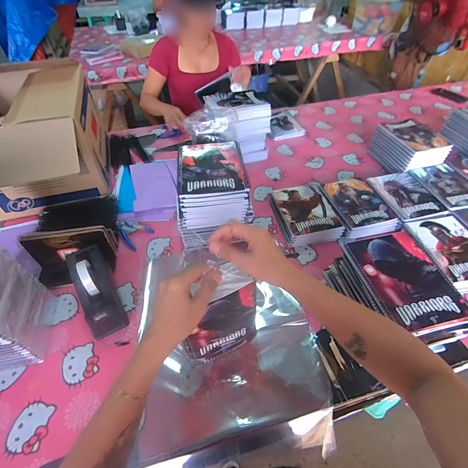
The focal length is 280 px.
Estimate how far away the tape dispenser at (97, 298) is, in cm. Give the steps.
Edge pixels: (82, 248), (112, 333)
Real size ~ 21.1 cm
Size in pixels = sqrt((112 - 82)**2 + (333 - 248)**2) = 90 px
Distance = focal length * real size / size in pixels = 280 * 21.1 / 90 = 65.6 cm
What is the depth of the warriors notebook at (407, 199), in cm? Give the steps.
Edge pixels: (366, 179), (447, 211)
Real size ~ 27.4 cm
Size in pixels = sqrt((447 - 366)**2 + (211 - 179)**2) = 87 px
Distance = focal length * real size / size in pixels = 280 * 27.4 / 87 = 88.2 cm
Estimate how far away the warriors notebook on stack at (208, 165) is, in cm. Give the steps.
Edge pixels: (177, 170), (245, 170)
Real size ~ 16.7 cm
Size in pixels = 245 - 177 = 68 px
Distance = focal length * real size / size in pixels = 280 * 16.7 / 68 = 68.8 cm
